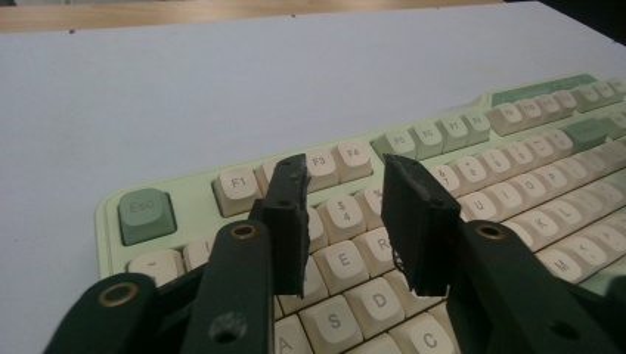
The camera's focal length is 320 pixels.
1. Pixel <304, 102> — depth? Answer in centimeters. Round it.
24 cm
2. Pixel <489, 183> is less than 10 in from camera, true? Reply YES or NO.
YES
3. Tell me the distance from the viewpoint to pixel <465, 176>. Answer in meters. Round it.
0.16 m
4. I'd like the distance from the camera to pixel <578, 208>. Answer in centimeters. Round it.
16 cm
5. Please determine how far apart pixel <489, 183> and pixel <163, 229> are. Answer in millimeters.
156 mm
